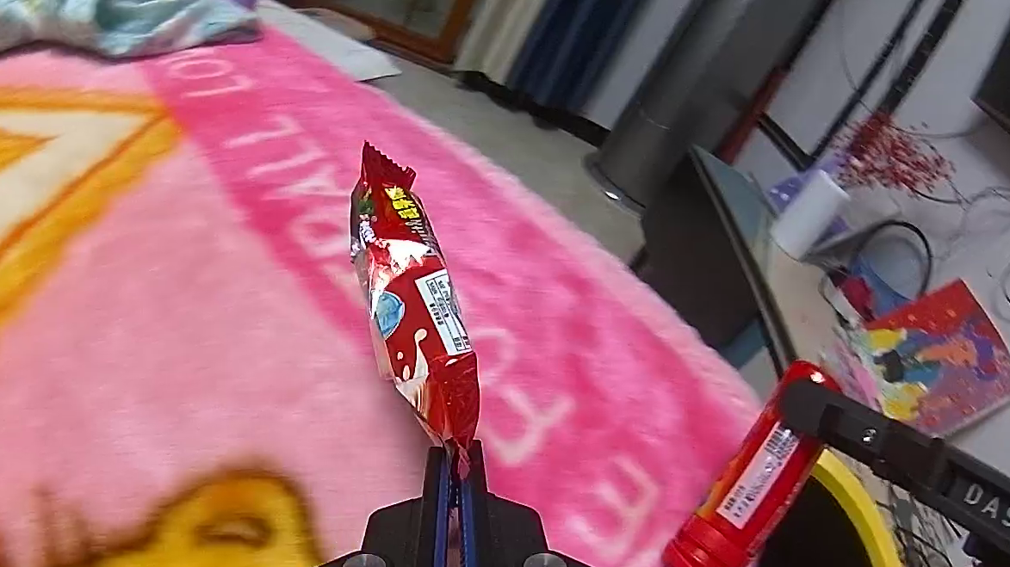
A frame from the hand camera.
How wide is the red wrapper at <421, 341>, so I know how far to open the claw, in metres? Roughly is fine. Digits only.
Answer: 0.02
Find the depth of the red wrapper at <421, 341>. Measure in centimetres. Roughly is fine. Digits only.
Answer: 13
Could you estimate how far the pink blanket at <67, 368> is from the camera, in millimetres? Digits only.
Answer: 143
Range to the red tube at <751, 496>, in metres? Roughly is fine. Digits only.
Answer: 0.17
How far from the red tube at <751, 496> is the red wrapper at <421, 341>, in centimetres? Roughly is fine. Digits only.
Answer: 14
